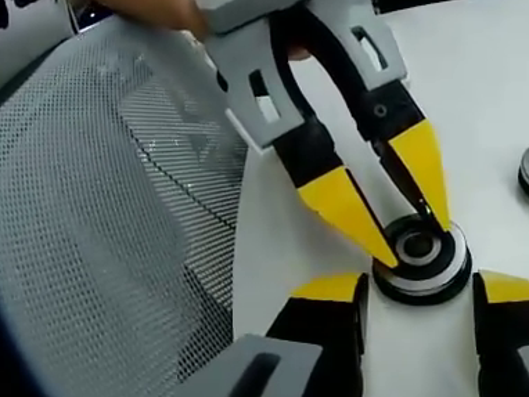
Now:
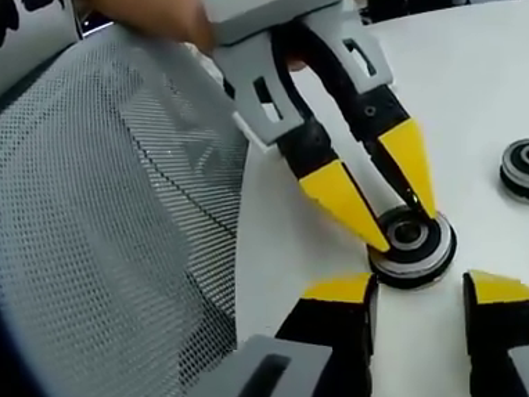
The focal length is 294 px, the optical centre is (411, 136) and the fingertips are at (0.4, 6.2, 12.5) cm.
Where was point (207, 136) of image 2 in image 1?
[209, 128]
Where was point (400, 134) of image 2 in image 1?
[413, 138]
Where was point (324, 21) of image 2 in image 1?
[330, 6]
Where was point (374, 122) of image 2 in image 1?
[384, 124]
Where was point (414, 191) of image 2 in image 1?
[427, 201]
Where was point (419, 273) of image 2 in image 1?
[430, 291]
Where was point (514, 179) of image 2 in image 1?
out of view
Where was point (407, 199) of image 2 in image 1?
[419, 209]
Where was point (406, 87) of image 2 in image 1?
[419, 83]
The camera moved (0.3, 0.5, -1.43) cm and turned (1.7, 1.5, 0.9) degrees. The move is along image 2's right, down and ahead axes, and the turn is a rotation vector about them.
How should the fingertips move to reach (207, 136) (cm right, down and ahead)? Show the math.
Match in image 1: (209, 128)
Lens distortion: too large to triangulate
Estimated depth ≈ 24.2 cm
Right of the camera ≈ -20.5 cm
Down from the camera ≈ 0.0 cm
Offset = (right, down, depth) − fingertips = (-20.5, 0.0, 24.2) − (0.4, 6.2, 12.5) = (-20.9, -6.2, 11.7) cm
Between the fingers? no
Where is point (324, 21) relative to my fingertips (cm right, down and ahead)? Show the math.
Match in image 1: (330, 6)
Lens distortion: too large to triangulate
Estimated depth ≈ 13.9 cm
Right of the camera ≈ -4.5 cm
Down from the camera ≈ -6.0 cm
Offset = (right, down, depth) − fingertips = (-4.5, -6.0, 13.9) − (0.4, 6.2, 12.5) = (-4.9, -12.2, 1.4) cm
Between the fingers? no
